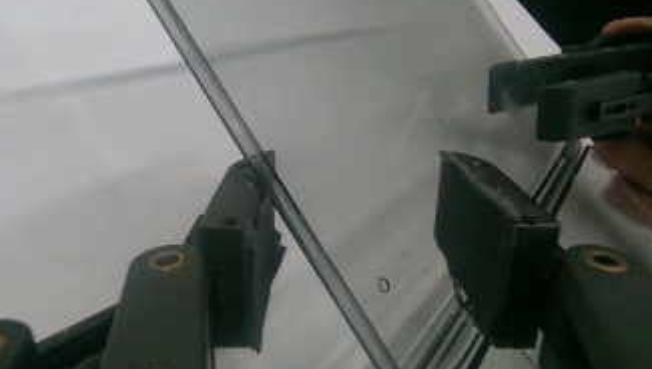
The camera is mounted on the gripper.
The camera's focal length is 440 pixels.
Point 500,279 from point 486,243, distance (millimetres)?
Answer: 9 mm
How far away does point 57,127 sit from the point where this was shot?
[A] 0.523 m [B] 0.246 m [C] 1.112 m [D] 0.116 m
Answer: D
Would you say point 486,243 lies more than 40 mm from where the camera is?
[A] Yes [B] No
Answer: A
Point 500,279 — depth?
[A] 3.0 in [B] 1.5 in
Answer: A
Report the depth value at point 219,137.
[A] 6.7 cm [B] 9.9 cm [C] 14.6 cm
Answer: C
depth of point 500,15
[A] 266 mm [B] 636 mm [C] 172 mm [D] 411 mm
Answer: D
